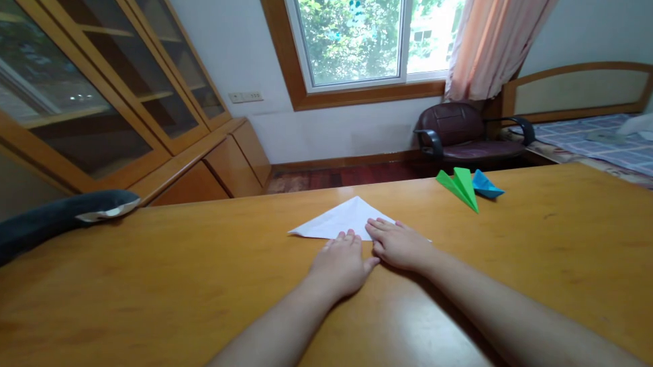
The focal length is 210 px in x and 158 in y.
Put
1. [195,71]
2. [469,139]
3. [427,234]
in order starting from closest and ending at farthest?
[427,234]
[195,71]
[469,139]

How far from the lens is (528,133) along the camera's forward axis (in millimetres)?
1208

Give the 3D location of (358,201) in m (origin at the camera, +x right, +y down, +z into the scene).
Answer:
(0.081, 0.061, 0.527)

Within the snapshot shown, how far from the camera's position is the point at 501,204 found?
478 mm

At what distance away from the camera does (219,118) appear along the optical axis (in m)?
1.46

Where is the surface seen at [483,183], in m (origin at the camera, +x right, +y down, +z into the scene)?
(0.397, -0.001, 0.515)

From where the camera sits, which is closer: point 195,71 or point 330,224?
point 330,224

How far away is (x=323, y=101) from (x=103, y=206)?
4.683 feet

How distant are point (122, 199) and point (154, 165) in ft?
1.28

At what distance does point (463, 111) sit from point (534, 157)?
25.04 inches

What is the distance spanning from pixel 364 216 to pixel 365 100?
1.44m

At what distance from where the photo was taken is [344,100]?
5.000 ft

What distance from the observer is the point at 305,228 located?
0.47 meters

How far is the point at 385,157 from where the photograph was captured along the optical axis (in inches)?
78.71

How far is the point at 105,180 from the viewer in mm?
725

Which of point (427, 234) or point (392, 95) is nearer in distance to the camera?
point (427, 234)

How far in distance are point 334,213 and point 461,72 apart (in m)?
1.67

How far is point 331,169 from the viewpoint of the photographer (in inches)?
78.73

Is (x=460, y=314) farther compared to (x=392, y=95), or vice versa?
(x=392, y=95)

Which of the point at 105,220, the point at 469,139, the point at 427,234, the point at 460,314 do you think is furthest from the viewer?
the point at 469,139

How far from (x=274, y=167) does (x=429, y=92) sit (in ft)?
5.16

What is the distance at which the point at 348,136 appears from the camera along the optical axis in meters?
1.80

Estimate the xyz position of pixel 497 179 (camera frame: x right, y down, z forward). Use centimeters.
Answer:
(48.1, -1.6, 57.1)
